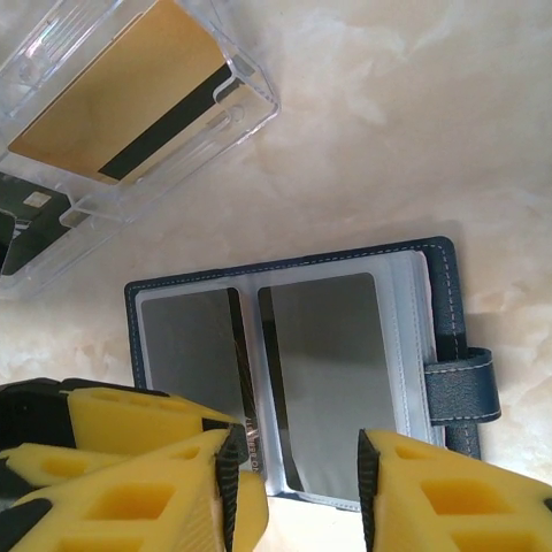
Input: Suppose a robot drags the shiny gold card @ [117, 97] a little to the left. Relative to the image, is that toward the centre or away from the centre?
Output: Away from the centre.
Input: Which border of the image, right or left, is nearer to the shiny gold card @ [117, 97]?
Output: Left.
